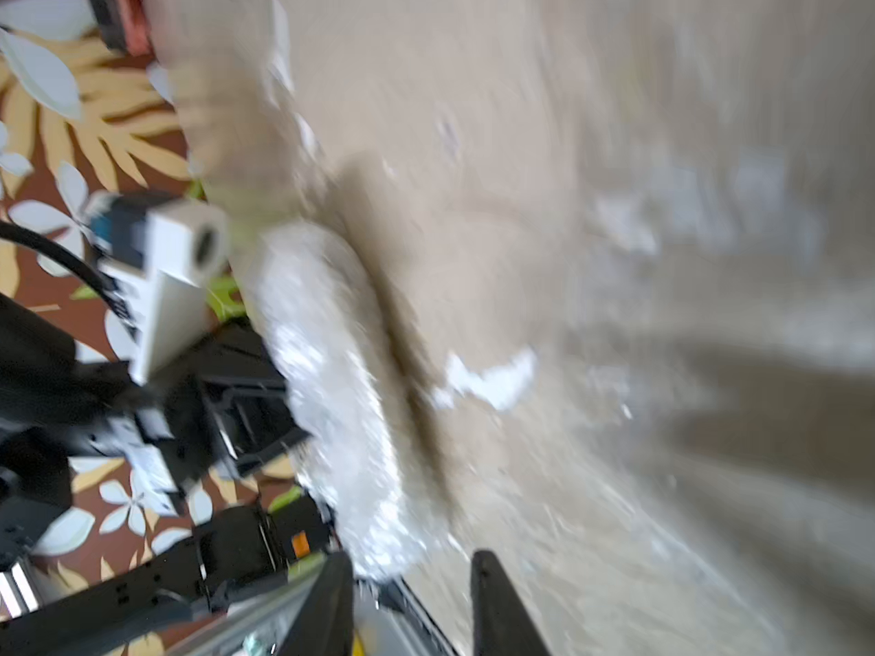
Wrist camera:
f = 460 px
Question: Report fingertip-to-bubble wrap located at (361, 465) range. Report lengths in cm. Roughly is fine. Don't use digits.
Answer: Ten centimetres

